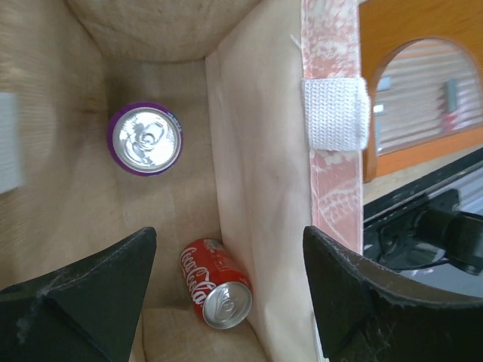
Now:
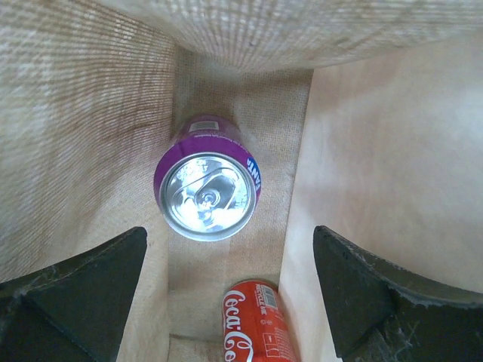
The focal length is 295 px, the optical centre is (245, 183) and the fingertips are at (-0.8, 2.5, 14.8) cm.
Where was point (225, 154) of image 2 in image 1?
[152, 108]
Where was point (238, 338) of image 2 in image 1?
[196, 272]
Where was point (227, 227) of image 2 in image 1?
[165, 161]
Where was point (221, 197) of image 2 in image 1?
[156, 139]
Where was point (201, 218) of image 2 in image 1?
[145, 157]
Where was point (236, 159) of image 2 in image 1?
[161, 110]
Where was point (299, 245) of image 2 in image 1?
[228, 194]
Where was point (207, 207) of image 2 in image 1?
[148, 146]
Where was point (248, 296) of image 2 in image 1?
[199, 247]
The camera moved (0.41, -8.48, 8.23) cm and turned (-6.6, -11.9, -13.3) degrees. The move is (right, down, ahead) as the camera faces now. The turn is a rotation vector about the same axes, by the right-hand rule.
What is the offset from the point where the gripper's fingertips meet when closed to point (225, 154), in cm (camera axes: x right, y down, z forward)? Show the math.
Match in image 1: (152, 108)
Lens distortion: small
Without the rotation = (152, 108) rotated by (6.6, 11.9, 13.3) degrees = (237, 62)
Shift in y = 62 - 154 = -92 px
Pixels from centre = 62 - 183 = -121 px
Depth = (focal length * move down - pixels from centre * move ahead) / shift = (295 * (-8.48) - (-121) * 8.23) / (-92) = (-2501.6 - (-995.83)) / (-92) = -1505.77 / (-92) = 16.4 cm
Right of the camera = (x - centre x) * depth / focal length = (225 - 245) * 16.4 / 295 = -1.1 cm
Down from the camera = (y - centre y) * depth / focal length = (154 - 183) * 16.4 / 295 = -1.6 cm
Offset = (right, down, depth) - fingertips = (-1.1, -1.6, 16.4) - (-0.8, 2.5, 14.8) = (-0.3, -4.1, 1.6) cm
Between the fingers? no
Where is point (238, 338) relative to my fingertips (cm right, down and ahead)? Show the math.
Match in image 1: (196, 272)
Lens distortion: small
Without the rotation = (196, 272) rotated by (6.6, 11.9, 13.3) degrees = (243, 229)
Shift in y = 229 - 338 = -109 px
Pixels from centre = 229 - 183 = 46 px
Depth = (focal length * move down - pixels from centre * move ahead) / shift = (295 * (-8.48) - 46 * 8.23) / (-109) = (-2501.6 - 378.58) / (-109) = -2880.18 / (-109) = 26.4 cm
Right of the camera ≈ -0.6 cm
Down from the camera ≈ 14.1 cm
Offset = (right, down, depth) - fingertips = (-0.6, 14.1, 26.4) - (-0.8, 2.5, 14.8) = (0.2, 11.6, 11.6) cm
Between the fingers? no
